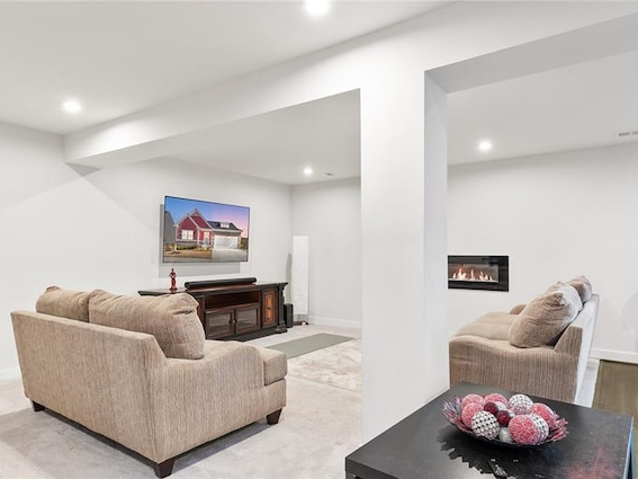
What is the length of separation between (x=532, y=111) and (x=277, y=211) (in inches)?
178

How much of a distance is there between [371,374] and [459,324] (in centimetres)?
387

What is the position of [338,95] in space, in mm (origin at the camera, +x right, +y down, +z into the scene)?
(116, -872, 2443)

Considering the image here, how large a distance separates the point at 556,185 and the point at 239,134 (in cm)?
401

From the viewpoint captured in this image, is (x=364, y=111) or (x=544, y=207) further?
(x=544, y=207)

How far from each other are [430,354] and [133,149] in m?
3.23

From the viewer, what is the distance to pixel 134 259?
16.5 feet

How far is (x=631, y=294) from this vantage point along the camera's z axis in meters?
4.57

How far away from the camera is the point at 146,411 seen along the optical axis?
7.04 feet

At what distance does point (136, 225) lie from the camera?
16.7ft

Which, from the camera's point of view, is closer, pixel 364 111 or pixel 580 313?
pixel 364 111

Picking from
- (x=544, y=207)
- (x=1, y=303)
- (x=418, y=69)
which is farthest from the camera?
(x=544, y=207)

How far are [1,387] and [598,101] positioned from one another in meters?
5.87

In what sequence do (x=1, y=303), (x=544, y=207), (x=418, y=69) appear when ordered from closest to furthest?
(x=418, y=69)
(x=1, y=303)
(x=544, y=207)

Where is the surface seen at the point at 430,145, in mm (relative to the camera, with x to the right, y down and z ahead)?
(600, -503, 2171)

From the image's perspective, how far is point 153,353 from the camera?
2.12 meters

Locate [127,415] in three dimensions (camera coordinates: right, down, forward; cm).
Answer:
(-107, 98, 227)

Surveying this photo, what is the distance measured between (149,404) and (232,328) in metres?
3.42

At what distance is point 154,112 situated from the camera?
3.52m

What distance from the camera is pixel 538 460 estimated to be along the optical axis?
42.7 inches

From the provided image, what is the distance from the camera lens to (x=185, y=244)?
18.1 feet

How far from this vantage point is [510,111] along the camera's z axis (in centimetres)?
360
